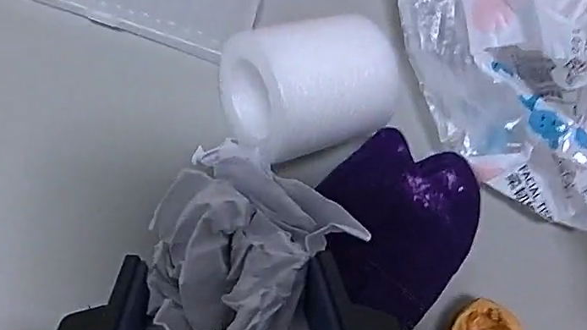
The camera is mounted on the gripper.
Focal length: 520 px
Prompt: Explaining to a person looking back at the camera: is the white foam roll on their right or left relative to the purple foil wrapper?
[1] left
[2] right
Response: 2

Prompt: Suppose someone pokes the purple foil wrapper so it slides right in the picture; does it go away from the centre or toward the centre of the frame?
[1] away from the centre
[2] toward the centre
Response: 1

